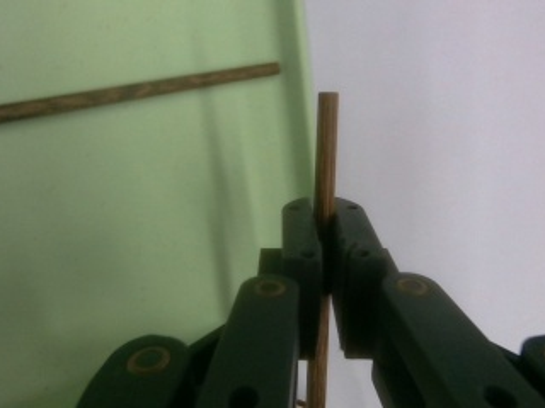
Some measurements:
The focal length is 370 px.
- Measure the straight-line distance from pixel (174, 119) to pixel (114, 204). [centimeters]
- Looks like 3.3 centimeters.
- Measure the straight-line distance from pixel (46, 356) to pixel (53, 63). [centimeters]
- Looks like 8.9 centimeters.
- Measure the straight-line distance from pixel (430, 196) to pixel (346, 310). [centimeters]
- Looks like 11.3 centimeters.
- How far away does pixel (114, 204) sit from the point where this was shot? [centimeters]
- Depth: 11.7 centimeters.
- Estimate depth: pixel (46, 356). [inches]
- It's 4.6 inches away.
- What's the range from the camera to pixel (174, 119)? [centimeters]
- I'd say 11.9 centimeters.
